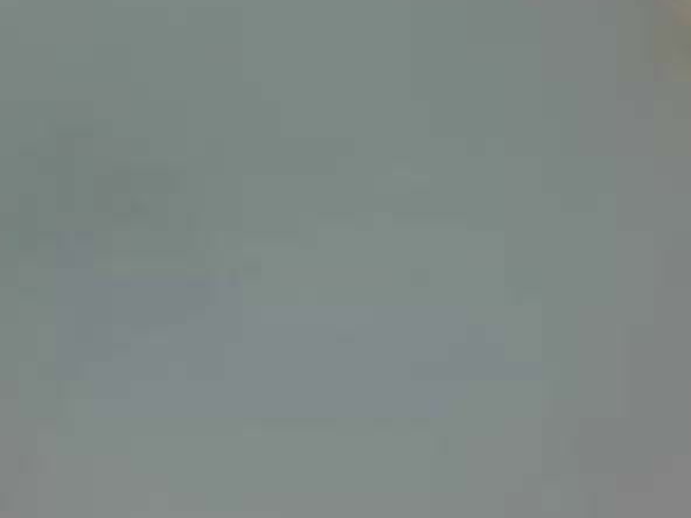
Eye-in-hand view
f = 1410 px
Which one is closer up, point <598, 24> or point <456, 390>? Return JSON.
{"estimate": "point <456, 390>"}

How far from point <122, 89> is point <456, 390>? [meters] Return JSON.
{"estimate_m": 0.134}

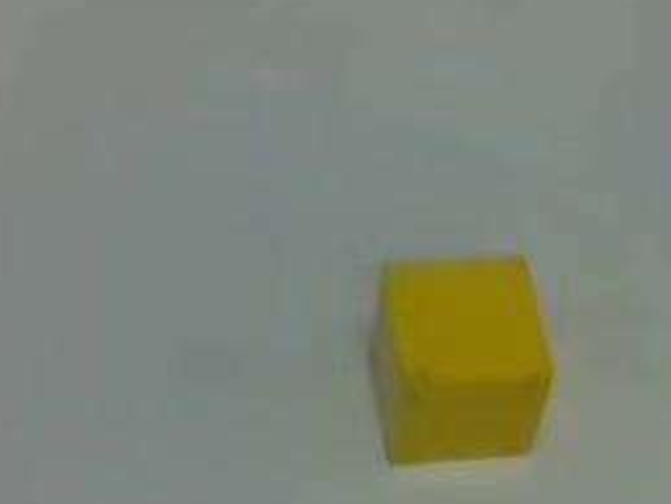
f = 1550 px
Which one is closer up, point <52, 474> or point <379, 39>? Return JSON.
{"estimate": "point <52, 474>"}

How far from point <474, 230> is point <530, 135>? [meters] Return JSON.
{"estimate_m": 0.040}

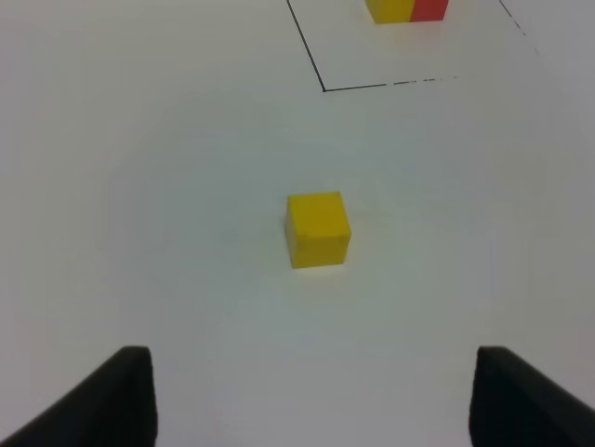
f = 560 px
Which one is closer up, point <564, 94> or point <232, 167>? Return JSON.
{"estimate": "point <232, 167>"}

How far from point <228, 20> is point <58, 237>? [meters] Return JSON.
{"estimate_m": 0.268}

